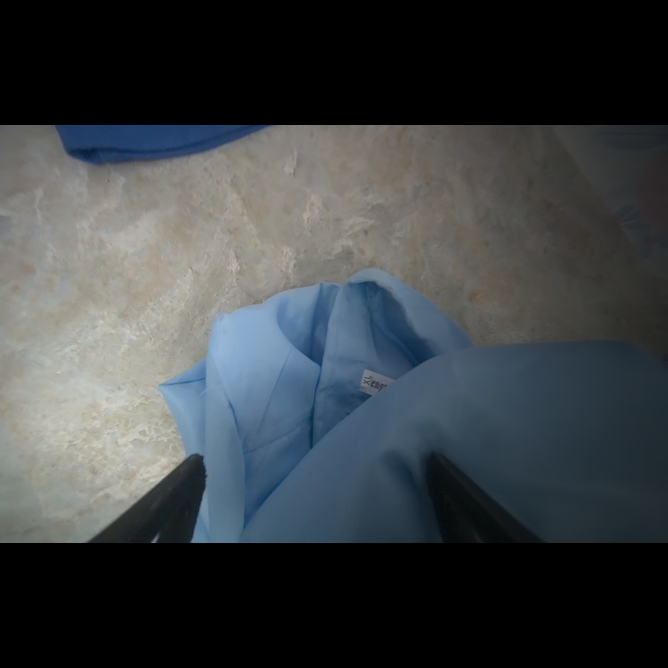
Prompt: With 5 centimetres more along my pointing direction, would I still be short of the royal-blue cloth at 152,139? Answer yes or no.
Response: yes

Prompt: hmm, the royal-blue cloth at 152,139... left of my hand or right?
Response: left

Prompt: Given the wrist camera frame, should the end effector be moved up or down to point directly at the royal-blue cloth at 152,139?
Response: up

